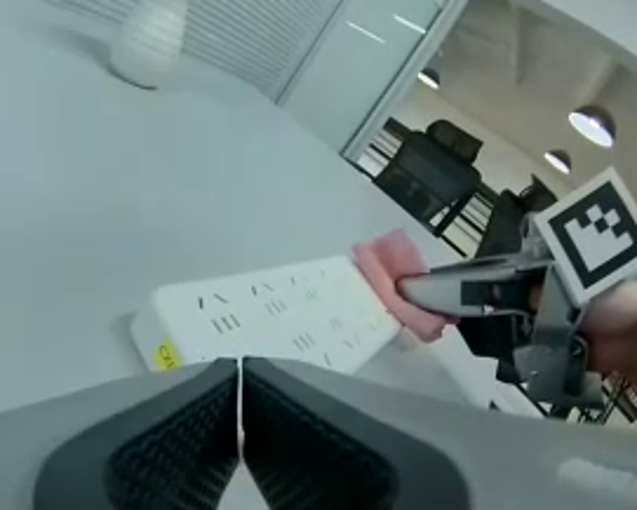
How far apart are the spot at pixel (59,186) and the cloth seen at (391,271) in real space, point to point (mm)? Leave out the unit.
278

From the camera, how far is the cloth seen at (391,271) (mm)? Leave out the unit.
328

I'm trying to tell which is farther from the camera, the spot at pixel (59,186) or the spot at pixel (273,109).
spot at pixel (273,109)

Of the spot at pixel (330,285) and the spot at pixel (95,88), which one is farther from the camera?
spot at pixel (95,88)

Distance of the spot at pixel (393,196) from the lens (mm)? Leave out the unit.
2116

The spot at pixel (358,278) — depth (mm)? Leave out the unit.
326

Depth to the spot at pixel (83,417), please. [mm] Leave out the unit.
65

